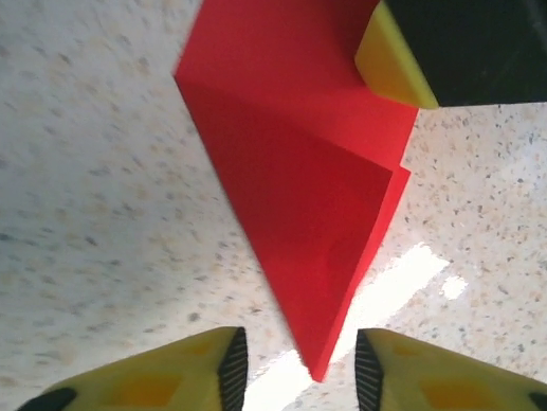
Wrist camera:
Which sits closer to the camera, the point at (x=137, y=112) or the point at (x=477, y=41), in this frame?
The point at (x=477, y=41).
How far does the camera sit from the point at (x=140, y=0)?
Approximately 0.160 m.
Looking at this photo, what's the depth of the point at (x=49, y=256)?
Approximately 0.155 m.
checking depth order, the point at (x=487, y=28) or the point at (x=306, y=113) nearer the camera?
The point at (x=487, y=28).
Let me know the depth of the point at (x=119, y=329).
Approximately 0.160 m.
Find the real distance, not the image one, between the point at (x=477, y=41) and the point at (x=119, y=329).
Approximately 0.154 m.
